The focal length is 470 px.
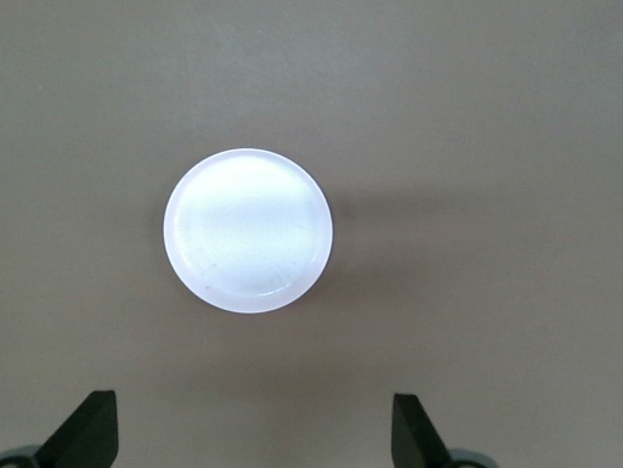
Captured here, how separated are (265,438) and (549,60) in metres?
0.55

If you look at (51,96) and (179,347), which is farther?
(179,347)

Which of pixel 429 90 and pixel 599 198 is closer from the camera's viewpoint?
pixel 429 90

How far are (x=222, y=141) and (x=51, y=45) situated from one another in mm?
204

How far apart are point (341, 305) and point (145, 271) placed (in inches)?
9.17

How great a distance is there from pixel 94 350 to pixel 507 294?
498 millimetres

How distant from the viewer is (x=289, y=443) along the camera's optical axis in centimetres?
59.3

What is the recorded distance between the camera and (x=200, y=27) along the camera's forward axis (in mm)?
482

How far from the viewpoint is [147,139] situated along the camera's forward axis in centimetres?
50.4

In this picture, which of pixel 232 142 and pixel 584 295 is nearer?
pixel 232 142

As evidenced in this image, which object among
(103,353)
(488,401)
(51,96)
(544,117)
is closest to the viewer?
(51,96)

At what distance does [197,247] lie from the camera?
0.53 meters

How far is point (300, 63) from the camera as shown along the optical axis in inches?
19.49

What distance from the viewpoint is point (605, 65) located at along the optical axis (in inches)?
20.11

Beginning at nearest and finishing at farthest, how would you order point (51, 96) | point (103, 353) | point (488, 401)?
point (51, 96) < point (103, 353) < point (488, 401)

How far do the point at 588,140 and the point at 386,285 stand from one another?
272mm

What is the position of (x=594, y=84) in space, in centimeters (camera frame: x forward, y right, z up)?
(51.5, 30.3, 16.0)

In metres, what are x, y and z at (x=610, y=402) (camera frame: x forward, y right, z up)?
(0.600, 0.373, -0.211)

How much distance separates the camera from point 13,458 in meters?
0.11

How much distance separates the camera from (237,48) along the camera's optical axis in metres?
0.49

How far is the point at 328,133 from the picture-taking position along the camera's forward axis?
512mm

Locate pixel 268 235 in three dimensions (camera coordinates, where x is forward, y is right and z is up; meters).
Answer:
(0.533, -0.049, -0.001)

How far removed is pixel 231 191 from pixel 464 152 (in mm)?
261
